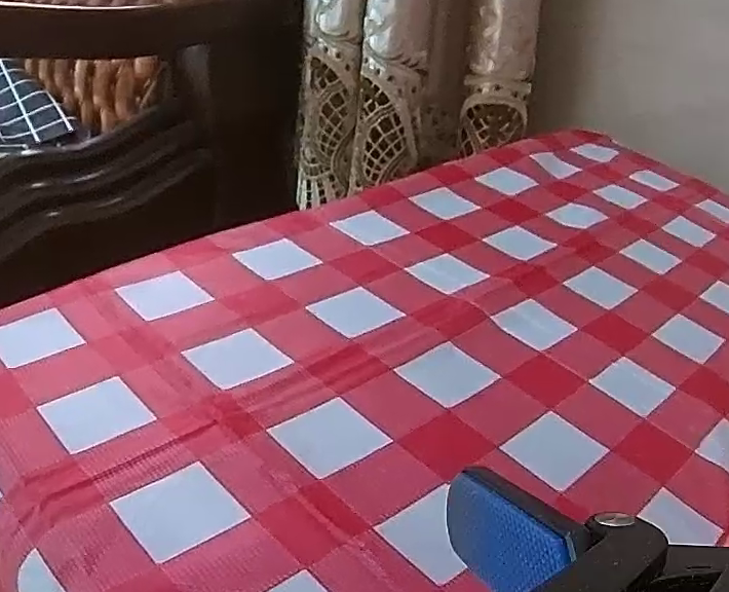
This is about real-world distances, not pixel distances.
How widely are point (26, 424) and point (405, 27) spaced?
48.1cm

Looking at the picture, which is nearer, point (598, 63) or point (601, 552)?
point (601, 552)

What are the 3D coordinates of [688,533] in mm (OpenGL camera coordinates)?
(123, -85, -257)

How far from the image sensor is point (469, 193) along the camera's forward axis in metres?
0.49

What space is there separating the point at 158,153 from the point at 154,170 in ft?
0.06

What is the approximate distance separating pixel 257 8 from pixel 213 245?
402 mm

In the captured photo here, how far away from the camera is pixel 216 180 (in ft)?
2.56

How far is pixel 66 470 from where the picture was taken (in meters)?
0.24

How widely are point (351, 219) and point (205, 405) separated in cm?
18.1

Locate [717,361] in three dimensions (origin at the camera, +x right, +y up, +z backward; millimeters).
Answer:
(180, -32, -359)

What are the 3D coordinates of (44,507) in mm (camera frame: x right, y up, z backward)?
(-102, -70, -228)

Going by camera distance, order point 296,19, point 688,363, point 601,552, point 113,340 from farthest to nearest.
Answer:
point 296,19
point 688,363
point 113,340
point 601,552

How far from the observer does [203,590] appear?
21.2 centimetres

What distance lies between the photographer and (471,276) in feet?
1.30

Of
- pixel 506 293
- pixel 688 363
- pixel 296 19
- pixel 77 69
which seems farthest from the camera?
pixel 77 69

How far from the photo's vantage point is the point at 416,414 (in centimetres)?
29.7

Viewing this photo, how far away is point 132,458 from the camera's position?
25.4 cm

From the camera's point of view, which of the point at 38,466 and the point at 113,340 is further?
the point at 113,340

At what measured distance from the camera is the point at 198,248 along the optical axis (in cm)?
38.6

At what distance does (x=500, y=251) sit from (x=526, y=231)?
3.7cm

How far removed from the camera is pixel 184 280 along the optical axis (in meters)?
0.36

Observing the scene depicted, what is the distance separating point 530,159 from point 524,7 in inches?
6.78

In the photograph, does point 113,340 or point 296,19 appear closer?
point 113,340
